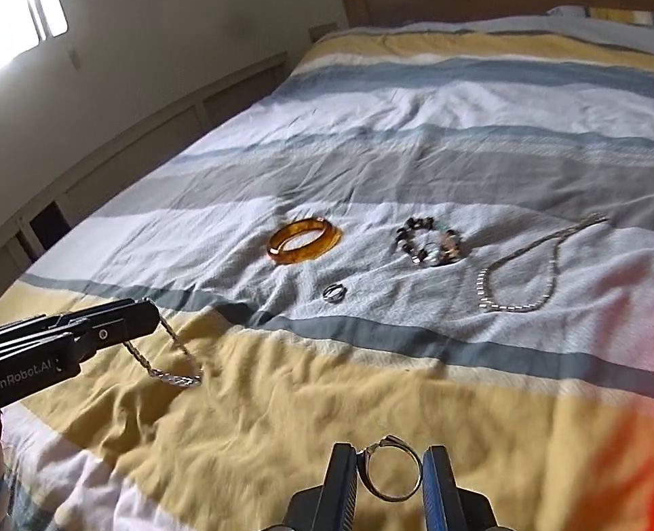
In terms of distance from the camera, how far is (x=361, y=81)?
114.2 centimetres

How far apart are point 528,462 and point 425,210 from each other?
291mm

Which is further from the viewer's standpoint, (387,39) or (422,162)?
(387,39)

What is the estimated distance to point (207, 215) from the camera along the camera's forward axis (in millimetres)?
595

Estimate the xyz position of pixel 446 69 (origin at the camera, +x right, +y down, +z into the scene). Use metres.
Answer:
(0.309, -0.572, 1.067)

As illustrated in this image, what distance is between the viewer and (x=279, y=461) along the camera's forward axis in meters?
0.233

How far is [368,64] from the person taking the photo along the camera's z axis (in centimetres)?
130.0

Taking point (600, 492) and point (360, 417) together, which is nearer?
point (600, 492)

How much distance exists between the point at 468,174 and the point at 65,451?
1.707ft

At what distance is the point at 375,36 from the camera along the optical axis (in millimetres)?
1432

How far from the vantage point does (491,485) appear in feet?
0.617

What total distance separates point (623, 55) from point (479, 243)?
114.6 cm

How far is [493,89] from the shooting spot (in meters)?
0.775

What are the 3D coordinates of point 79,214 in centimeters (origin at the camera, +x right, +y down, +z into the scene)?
(-91.7, -23.0, 134.9)

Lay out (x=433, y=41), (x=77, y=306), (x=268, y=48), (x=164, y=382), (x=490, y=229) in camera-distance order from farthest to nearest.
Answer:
(x=268, y=48), (x=433, y=41), (x=77, y=306), (x=490, y=229), (x=164, y=382)

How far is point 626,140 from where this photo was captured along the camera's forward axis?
0.474 meters

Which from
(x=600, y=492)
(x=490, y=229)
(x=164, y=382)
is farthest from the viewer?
(x=490, y=229)

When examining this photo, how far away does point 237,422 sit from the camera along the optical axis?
277mm

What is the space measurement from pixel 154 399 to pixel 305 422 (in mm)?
148

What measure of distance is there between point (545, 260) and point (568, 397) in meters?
0.147

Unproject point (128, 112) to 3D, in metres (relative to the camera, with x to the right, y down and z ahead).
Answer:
(-0.796, -0.638, 1.460)

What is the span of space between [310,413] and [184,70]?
71.03 inches

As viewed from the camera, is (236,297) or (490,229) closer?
(490,229)
